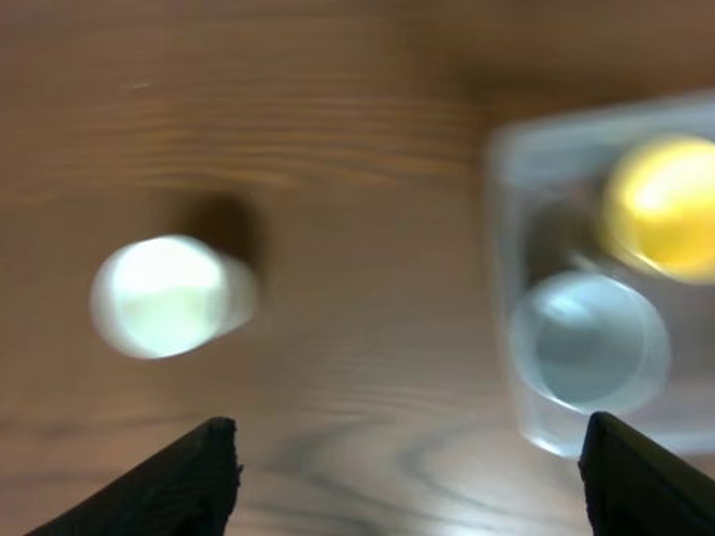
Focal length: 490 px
Q1. Which is the more distant of the spot at pixel <55, 88> and the container at <516, 149>?
A1. spot at pixel <55, 88>

Q2. From this vantage point, how far off is the spot at pixel <492, 486>, in m?
A2. 0.354

Q3. Estimate depth: the white cup at <166, 295>. I need it in m.
A3. 0.341

Q4. Need to know the nearer one: the spot at pixel <313, 314> or the spot at pixel <645, 471>.
A4. spot at pixel <645, 471>

Q5. I need to know if the spot at pixel <528, 451> is closer than 0.49 m to the camera.
A5. yes

Q6. Does the spot at pixel <188, 505> appear closer to the camera than the spot at pixel <96, 408> in this picture?
A6. yes

Q7. What's the 3D distance the white cup at <166, 295> to the container at <516, 149>, in m?
A7. 0.275

Q8. Roughly how far is the spot at pixel <96, 408> from the spot at pixel <645, 471> in the actual scene, in m?
A8. 0.445

